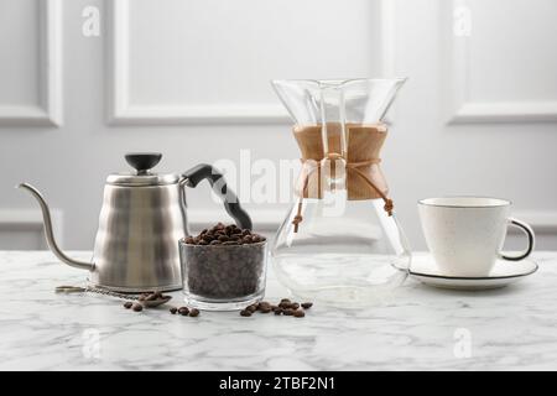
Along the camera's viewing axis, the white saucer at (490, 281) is 4 feet out.
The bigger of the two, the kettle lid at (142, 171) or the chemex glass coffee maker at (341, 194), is the chemex glass coffee maker.
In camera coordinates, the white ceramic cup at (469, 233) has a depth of 4 feet.
